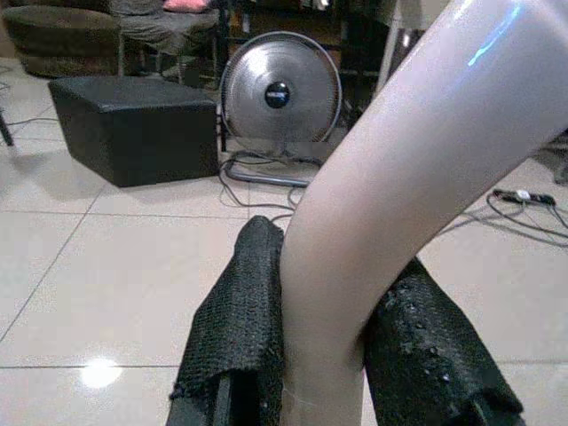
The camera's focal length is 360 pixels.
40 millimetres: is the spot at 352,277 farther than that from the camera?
yes
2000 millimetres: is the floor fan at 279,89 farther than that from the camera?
no
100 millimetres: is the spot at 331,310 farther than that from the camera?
no
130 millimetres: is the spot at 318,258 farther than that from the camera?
no
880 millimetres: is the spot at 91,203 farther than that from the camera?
yes
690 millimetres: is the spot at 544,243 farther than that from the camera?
yes
